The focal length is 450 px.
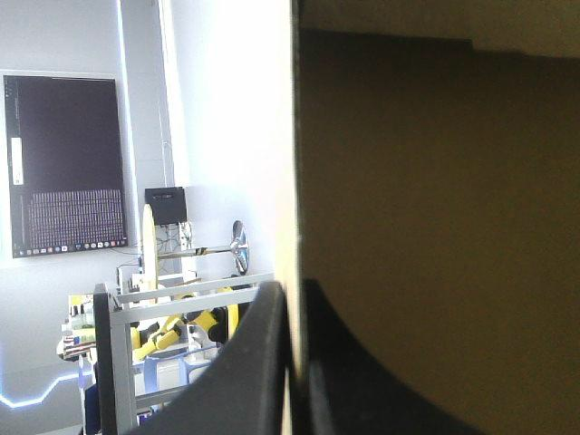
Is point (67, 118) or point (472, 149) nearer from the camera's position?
point (472, 149)

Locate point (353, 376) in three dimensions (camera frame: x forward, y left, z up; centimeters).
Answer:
(7.3, -1.1, -3.0)

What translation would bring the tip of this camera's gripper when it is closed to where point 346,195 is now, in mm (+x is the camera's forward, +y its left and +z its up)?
(29, -19, 31)

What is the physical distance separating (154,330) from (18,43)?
3.11m

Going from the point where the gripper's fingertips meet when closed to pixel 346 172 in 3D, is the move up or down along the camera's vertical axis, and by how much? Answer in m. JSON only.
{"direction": "up", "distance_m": 0.039}

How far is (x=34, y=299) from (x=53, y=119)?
173.1 centimetres

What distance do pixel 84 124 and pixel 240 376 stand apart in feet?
16.03

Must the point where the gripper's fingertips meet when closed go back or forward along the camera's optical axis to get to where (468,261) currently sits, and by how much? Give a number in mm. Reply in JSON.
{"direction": "forward", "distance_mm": 31}

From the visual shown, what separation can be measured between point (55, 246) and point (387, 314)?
4.78 m

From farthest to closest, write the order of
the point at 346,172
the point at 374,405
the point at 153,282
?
the point at 153,282 → the point at 346,172 → the point at 374,405

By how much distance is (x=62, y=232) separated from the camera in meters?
4.37

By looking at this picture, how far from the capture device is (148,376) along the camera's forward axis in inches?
133.65

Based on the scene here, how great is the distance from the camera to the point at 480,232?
0.502ft

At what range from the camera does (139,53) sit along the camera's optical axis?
15.178 ft

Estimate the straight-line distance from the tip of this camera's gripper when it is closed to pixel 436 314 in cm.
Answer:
5.6

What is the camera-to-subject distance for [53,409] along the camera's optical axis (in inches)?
165.35

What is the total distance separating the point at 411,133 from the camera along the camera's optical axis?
155 mm

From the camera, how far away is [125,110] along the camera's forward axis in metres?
4.58

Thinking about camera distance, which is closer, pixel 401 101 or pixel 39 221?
pixel 401 101

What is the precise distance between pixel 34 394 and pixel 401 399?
5053mm

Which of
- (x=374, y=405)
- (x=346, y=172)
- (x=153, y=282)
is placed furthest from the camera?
(x=153, y=282)

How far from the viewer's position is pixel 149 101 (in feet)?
15.21

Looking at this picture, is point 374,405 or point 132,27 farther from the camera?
point 132,27

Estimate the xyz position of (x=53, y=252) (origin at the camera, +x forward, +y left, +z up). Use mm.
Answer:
(4328, 2223, -549)

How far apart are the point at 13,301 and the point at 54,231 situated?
0.72 meters

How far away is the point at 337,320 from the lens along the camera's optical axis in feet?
0.31

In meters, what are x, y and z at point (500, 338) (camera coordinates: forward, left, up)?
(0.150, -0.071, -0.048)
